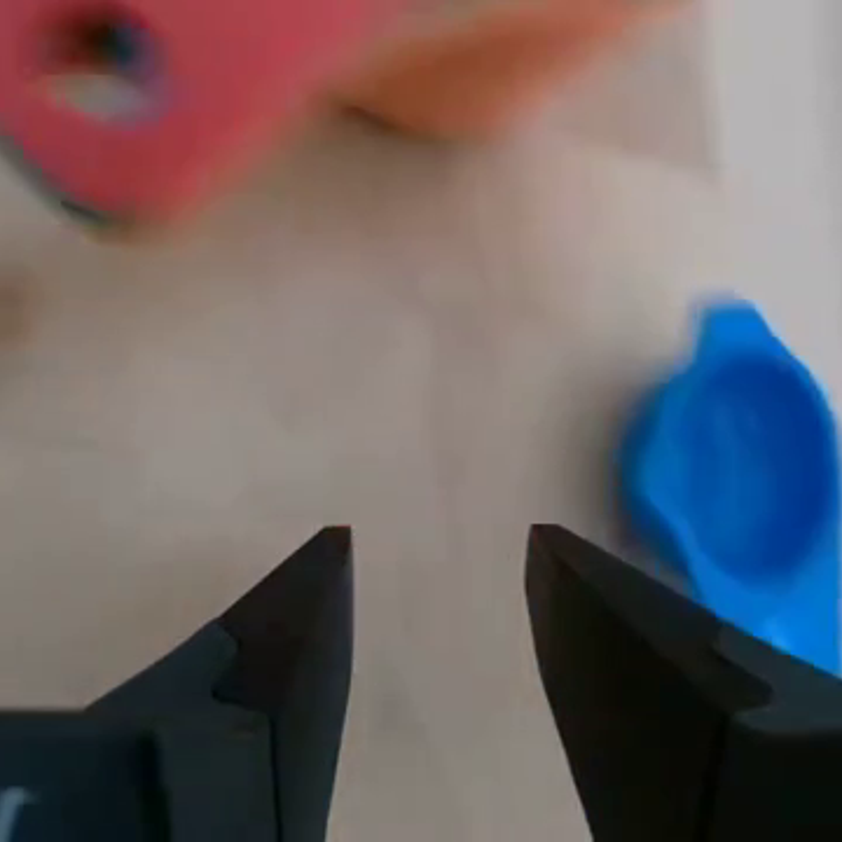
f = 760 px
**Left or right of the claw is the blue cup at pixel 742,478?**
Right.

**What is the projected distance from the fingertips to the blue cup at pixel 742,478 along the approach direction? No need to be exact.**
2 inches.

